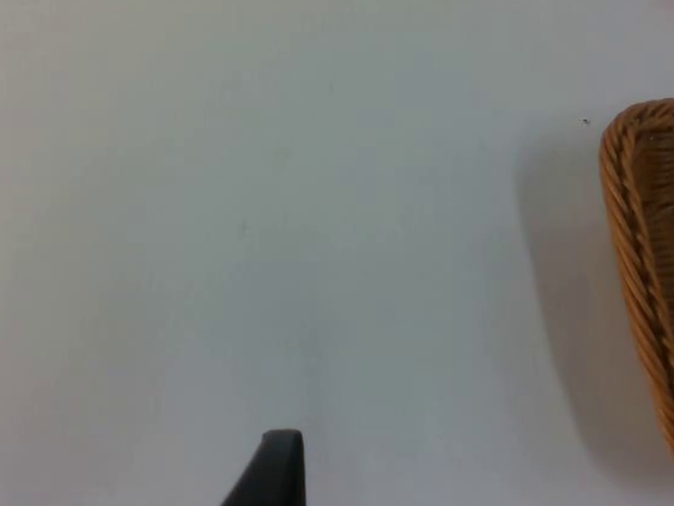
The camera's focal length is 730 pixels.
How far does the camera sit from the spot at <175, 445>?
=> 36.6 cm
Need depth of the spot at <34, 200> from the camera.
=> 42.2 cm
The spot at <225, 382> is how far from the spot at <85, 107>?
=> 19.5 cm
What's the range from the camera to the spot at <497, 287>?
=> 40.4 cm
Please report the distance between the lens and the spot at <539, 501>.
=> 35.8 cm
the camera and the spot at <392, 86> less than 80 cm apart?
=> Yes
